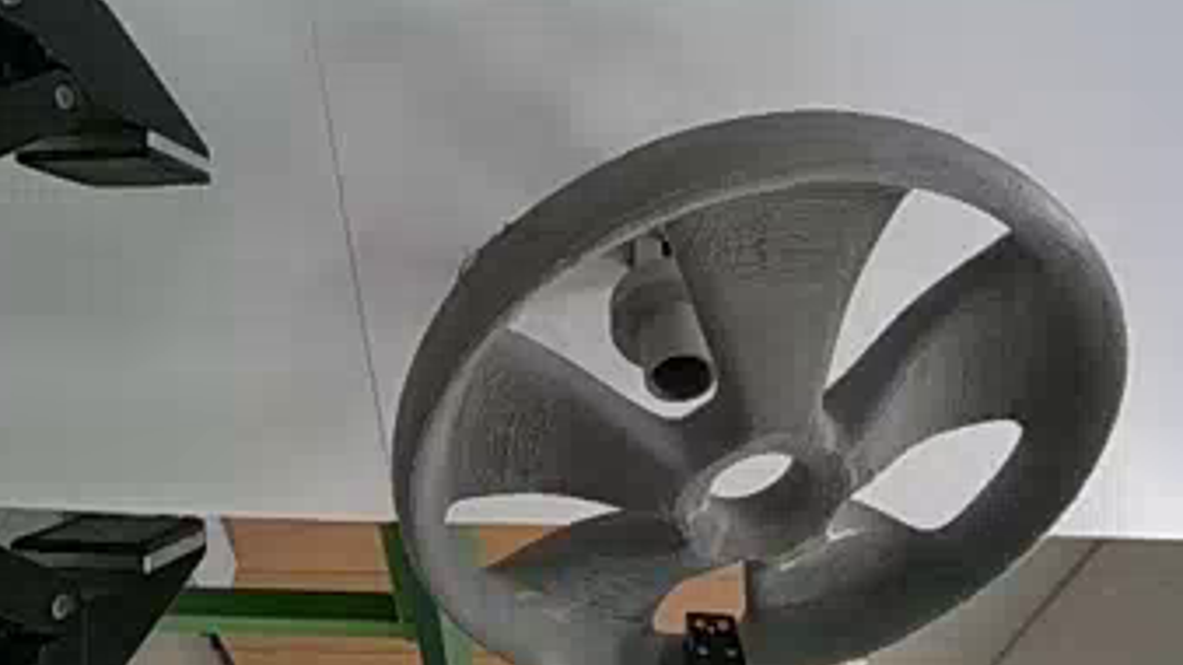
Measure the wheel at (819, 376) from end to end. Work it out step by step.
Actual size ≈ 26.4 cm
Endpoints: (403, 523), (1106, 275)
Size in the image = √((1106 − 403)² + (523 − 275)²) = 745 px
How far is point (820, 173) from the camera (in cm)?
21.7
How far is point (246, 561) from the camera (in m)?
1.57
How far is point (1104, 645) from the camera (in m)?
1.77
